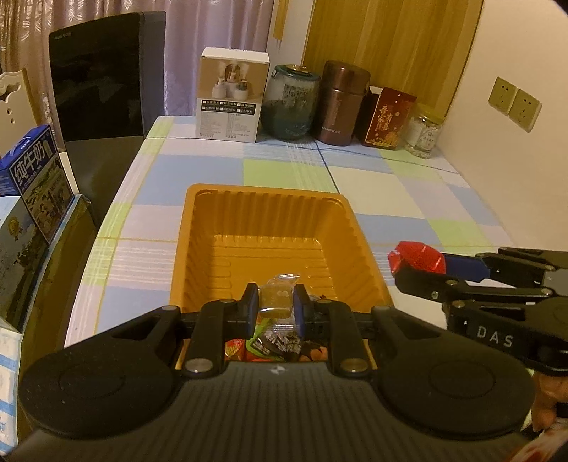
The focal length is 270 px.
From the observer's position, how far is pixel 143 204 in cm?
36.9

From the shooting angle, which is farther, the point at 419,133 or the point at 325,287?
the point at 419,133

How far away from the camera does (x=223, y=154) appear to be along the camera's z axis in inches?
19.67

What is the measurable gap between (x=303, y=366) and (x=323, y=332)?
36 millimetres

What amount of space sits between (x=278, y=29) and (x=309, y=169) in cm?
65.3

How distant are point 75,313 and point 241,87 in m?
0.47

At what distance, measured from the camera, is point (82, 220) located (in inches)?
29.74

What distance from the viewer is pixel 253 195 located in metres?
0.33

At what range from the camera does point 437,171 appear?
630 mm

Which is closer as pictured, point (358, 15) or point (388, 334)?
point (388, 334)

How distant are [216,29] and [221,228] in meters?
1.27

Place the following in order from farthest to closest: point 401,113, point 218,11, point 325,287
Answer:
point 218,11, point 401,113, point 325,287

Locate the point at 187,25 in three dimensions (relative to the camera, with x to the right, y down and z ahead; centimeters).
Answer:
(-46.6, -104.4, 104.1)

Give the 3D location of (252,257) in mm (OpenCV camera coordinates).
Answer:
(-31, 43, 338)

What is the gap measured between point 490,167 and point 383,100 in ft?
1.19

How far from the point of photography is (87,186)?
2.502 feet

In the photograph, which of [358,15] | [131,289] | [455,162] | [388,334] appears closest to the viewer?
[388,334]

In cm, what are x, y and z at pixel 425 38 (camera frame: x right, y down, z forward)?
(40.4, -50.6, 50.4)

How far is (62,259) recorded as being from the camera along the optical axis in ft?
2.00

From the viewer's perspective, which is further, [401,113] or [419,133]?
[419,133]

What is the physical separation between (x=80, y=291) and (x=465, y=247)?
0.64m

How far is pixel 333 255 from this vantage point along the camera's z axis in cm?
34.3

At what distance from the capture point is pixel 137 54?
1.683ft
